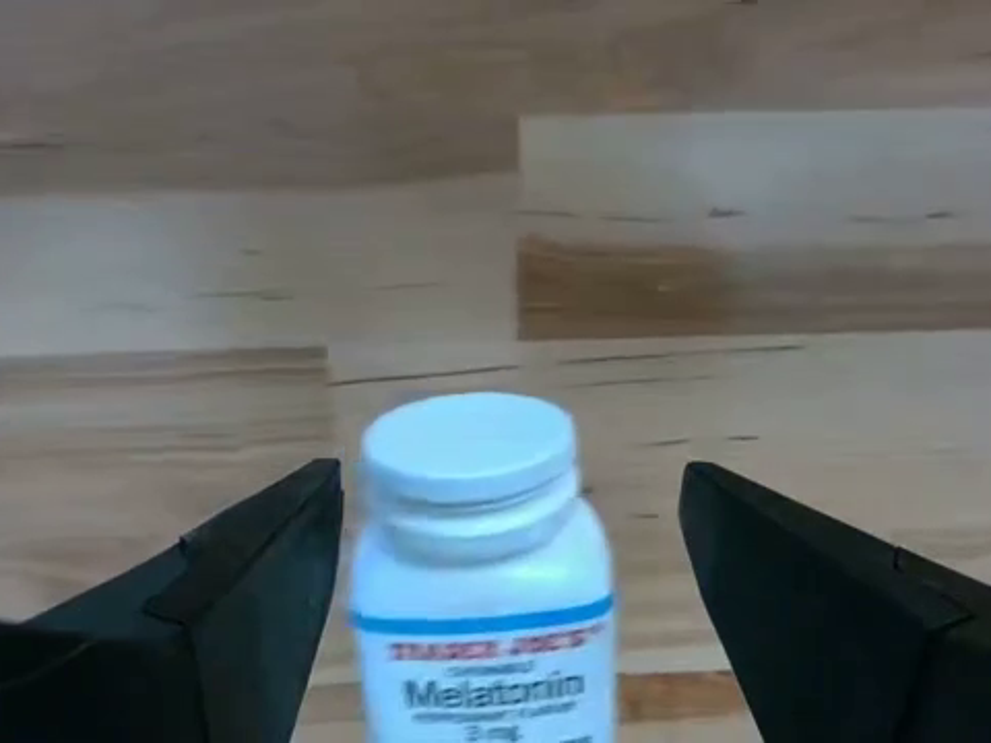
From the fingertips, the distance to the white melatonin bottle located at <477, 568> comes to 1.9 centimeters.
